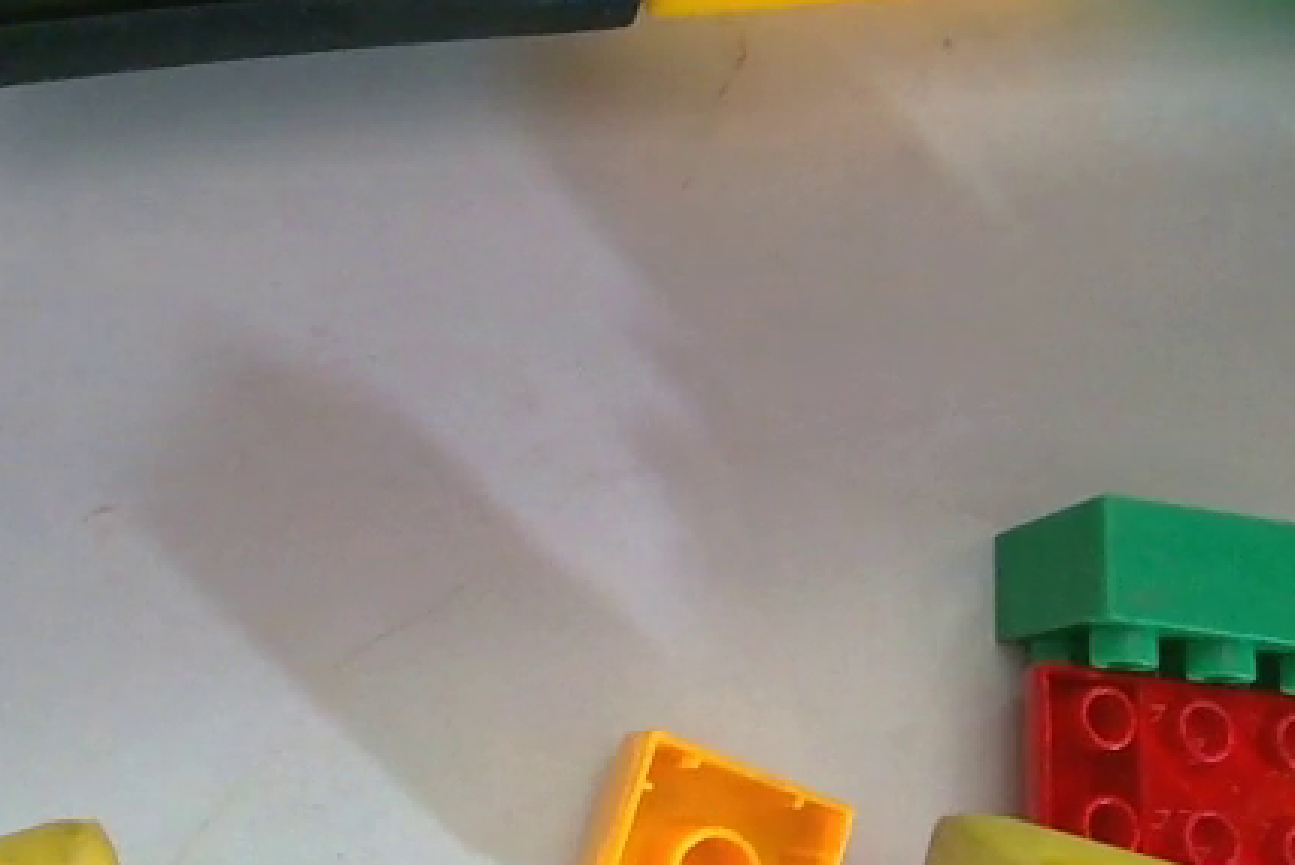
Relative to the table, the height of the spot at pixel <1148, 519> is 1.2 in.
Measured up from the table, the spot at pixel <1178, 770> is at 0.7 in.
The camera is 7.5 in above the table.
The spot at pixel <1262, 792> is 0.8 in above the table.
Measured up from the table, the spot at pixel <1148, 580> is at 1.2 in.
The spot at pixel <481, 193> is 0.0 in above the table.
